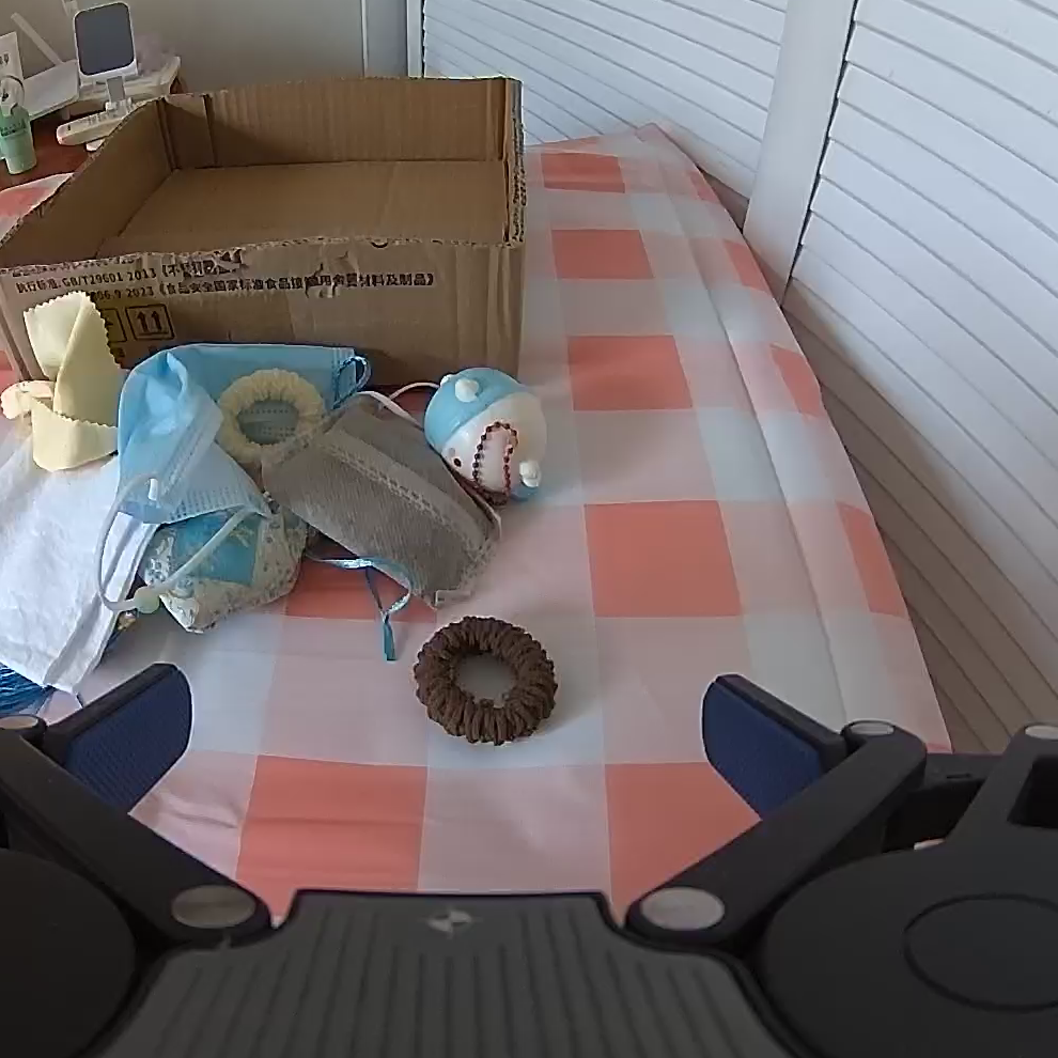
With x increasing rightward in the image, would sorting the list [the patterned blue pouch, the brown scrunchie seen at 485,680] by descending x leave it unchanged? no
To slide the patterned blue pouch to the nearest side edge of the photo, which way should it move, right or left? left
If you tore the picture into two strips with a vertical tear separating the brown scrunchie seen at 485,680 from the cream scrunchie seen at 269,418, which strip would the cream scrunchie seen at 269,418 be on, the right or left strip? left
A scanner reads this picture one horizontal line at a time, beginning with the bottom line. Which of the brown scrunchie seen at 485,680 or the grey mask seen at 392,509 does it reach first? the brown scrunchie
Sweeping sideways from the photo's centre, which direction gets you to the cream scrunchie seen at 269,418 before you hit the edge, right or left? left
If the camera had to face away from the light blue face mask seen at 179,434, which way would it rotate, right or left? right
